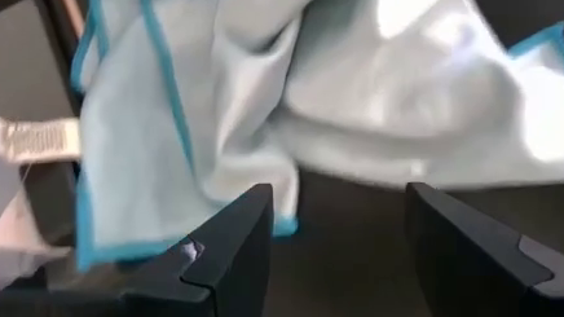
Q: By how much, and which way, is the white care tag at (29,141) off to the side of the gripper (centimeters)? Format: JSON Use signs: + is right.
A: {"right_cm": -14}
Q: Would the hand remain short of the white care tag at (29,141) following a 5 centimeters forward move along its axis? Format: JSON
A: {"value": true}
